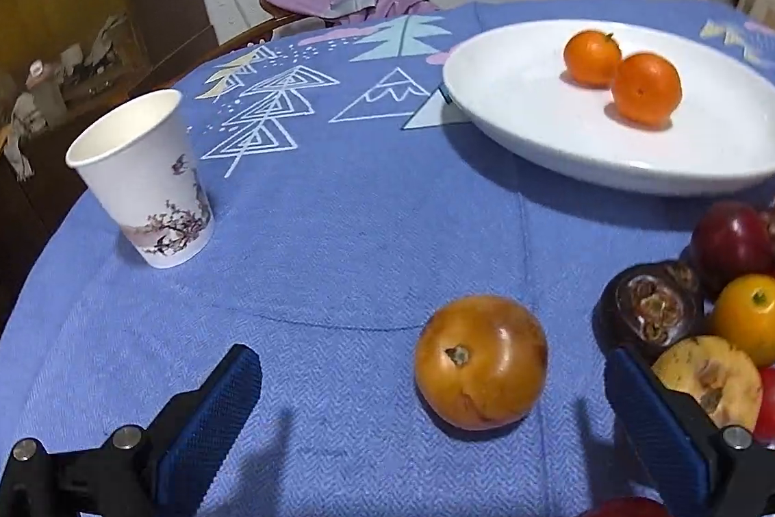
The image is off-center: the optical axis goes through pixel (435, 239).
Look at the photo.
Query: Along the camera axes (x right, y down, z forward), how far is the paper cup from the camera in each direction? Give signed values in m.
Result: -0.141, -0.035, 0.163
